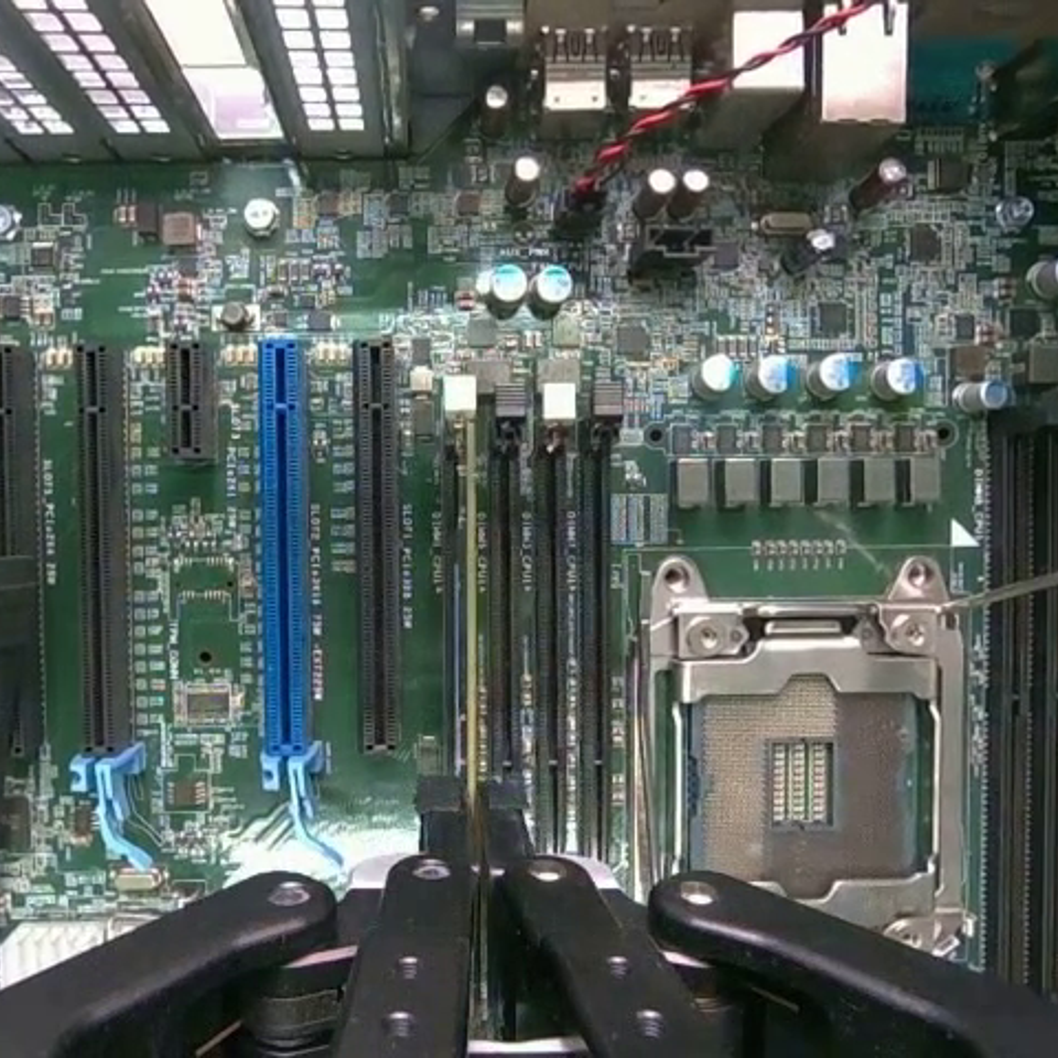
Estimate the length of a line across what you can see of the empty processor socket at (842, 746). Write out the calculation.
Real size ≈ 7.3 cm
Opposite edges: (646, 745), (963, 748)
Apparent size = √((963 - 646)² + (748 - 745)²) = 317 px
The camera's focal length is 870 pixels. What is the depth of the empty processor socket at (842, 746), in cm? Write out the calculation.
Depth = focal length × real size / apparent size = 870 × 7.3 / 317 = 20.0 cm
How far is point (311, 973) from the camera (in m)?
0.094
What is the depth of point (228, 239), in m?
0.196
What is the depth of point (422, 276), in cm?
19.6
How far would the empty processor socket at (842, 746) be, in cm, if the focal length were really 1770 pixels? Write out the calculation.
Depth = focal length × real size / apparent size = 1770 × 7.3 / 317 = 40.8 cm
